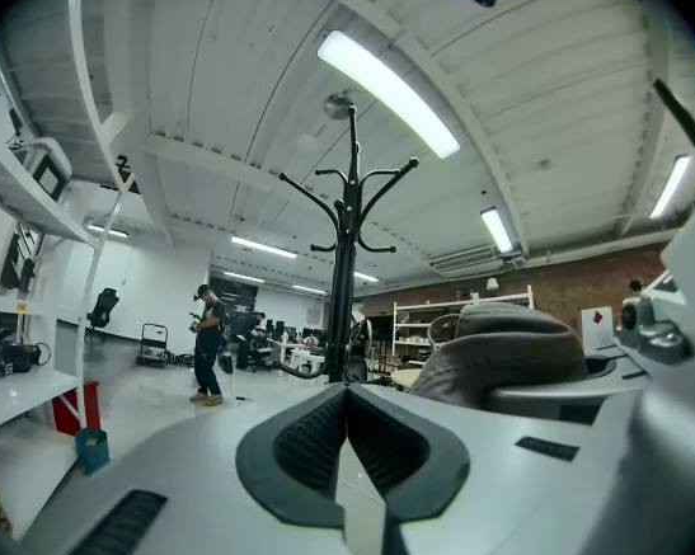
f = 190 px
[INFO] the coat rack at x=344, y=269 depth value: 0.44 m
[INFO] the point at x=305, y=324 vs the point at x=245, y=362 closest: The point at x=245, y=362
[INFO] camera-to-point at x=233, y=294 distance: 4.56 m
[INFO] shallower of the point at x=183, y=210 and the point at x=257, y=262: The point at x=183, y=210
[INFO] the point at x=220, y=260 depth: 4.35 m
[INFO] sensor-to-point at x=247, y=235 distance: 3.60 m
